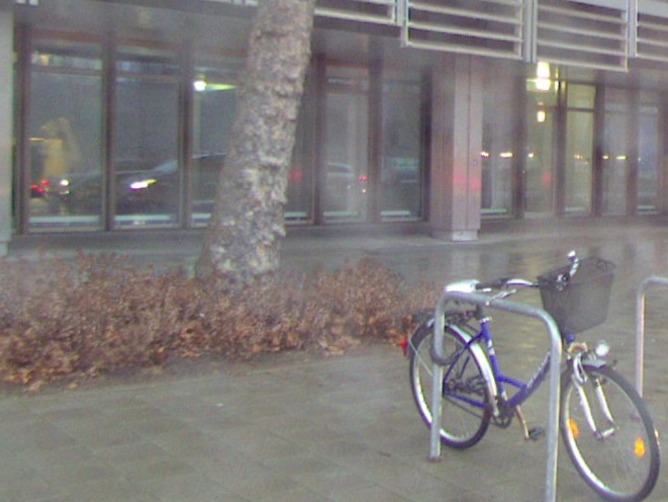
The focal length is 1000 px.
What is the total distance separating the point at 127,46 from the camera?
55.4 feet

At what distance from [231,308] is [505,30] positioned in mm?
9228

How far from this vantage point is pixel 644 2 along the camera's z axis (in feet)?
55.8

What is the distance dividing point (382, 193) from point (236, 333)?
1655 centimetres

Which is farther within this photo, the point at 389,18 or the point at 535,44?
the point at 535,44

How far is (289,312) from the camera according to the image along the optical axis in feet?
24.9

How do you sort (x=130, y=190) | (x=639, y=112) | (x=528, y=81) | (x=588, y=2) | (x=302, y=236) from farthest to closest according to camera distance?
1. (x=130, y=190)
2. (x=639, y=112)
3. (x=528, y=81)
4. (x=588, y=2)
5. (x=302, y=236)

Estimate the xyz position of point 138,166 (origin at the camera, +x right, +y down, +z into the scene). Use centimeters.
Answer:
(-515, -225, 2873)

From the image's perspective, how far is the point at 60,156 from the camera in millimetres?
33863

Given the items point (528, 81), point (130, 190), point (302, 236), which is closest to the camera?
point (302, 236)

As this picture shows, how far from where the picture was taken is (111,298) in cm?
760

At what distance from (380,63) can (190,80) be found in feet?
12.2

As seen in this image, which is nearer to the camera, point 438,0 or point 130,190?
point 438,0

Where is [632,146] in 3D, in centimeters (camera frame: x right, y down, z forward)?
(710, -238, 2316)

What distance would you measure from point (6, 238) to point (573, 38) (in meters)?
9.02

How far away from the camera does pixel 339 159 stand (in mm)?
19914

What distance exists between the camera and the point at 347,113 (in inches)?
773

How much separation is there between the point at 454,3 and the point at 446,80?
220 cm

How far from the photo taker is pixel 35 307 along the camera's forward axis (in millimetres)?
7140

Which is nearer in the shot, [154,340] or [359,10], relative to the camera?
[154,340]

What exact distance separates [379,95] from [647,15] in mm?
5385

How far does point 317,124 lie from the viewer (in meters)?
18.6

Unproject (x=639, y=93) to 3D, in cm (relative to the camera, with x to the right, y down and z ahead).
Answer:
(724, -360, 2301)
